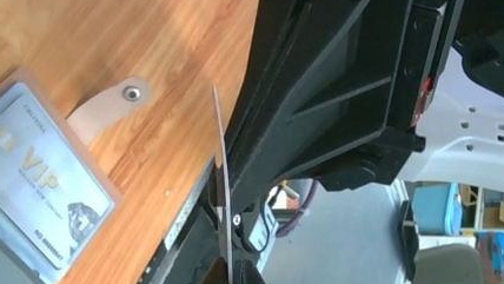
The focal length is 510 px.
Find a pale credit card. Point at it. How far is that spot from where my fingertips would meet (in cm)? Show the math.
Where the fingertips would meet: at (235, 262), depth ≈ 14.9 cm
Pale credit card: at (18, 158), depth ≈ 26.9 cm
Ahead = object depth - fingertip depth = 26.9 - 14.9 = 12.0 cm
Right of the fingertips ≈ -11.6 cm
Down from the fingertips ≈ -4.0 cm
Total distance = √(ahead² + right² + down²) = √(12.0² + (-11.6)² + (-4.0)²) = 17.2 cm
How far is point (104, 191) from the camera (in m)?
0.319
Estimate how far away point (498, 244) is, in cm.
408.3
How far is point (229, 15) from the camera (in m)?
0.459
